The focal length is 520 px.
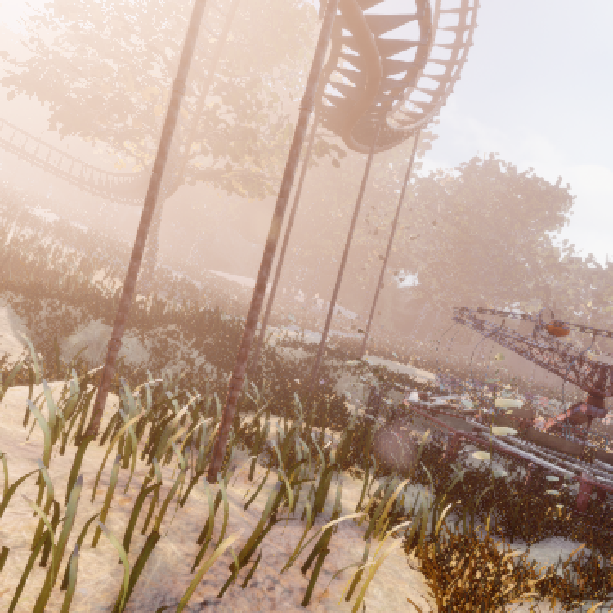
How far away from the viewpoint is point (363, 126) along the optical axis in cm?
1710

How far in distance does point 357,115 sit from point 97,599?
43.8 ft

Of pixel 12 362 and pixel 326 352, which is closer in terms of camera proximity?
pixel 12 362

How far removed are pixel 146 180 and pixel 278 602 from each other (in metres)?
30.8

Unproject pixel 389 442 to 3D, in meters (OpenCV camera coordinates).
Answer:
(2.19, 3.55, 13.46)

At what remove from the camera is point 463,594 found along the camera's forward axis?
6.13 metres

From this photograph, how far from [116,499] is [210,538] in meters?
1.22

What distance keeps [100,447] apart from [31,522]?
2.78 metres

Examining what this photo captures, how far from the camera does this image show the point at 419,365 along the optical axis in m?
34.8

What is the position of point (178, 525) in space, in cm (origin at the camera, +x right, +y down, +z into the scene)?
(-136, 236, 560)

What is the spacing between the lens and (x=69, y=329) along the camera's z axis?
14.8 metres

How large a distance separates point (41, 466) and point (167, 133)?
5.22 metres

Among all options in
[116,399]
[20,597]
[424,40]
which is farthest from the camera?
[424,40]

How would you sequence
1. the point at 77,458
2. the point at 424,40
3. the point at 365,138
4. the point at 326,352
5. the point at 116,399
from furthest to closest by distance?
the point at 326,352
the point at 365,138
the point at 424,40
the point at 116,399
the point at 77,458

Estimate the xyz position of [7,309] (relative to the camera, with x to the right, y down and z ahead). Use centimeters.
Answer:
(-806, 11, 1439)

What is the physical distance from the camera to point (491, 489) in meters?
10.5

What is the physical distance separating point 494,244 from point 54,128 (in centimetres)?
6172

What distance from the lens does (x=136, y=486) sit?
5.98m

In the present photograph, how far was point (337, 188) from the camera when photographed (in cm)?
7382

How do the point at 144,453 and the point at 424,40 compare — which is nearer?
the point at 144,453

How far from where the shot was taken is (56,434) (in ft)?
22.2

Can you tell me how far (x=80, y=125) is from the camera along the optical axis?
2681 cm
